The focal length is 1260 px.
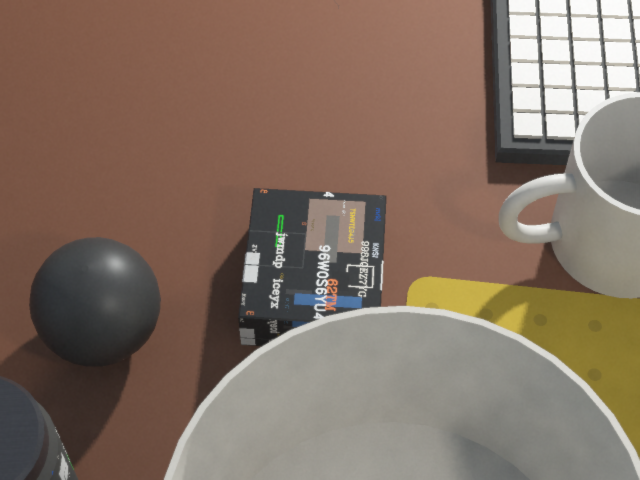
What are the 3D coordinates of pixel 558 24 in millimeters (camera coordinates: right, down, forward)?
(146, -132, 770)

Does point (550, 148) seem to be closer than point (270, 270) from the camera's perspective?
No

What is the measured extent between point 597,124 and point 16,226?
0.327 m

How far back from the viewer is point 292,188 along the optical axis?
2.383 feet

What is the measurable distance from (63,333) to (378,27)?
0.976 ft

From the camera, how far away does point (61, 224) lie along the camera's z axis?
28.10 inches

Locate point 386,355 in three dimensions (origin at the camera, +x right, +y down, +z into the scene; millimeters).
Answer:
(31, 54, 583)

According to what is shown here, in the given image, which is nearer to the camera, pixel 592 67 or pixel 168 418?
pixel 168 418

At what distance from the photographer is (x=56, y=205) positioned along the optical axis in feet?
2.364

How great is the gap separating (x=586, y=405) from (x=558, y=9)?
0.324 metres

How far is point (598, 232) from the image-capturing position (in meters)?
0.647

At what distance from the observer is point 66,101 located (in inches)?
29.96

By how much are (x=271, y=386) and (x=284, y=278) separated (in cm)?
10.0

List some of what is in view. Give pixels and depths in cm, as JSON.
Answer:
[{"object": "box", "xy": [309, 259], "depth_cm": 66.4}, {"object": "ball", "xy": [94, 301], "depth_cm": 61.5}]

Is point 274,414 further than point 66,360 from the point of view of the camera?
No

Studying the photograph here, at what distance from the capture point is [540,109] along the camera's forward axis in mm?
735

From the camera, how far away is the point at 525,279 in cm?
69.4

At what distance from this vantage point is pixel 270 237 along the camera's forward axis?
2.202ft
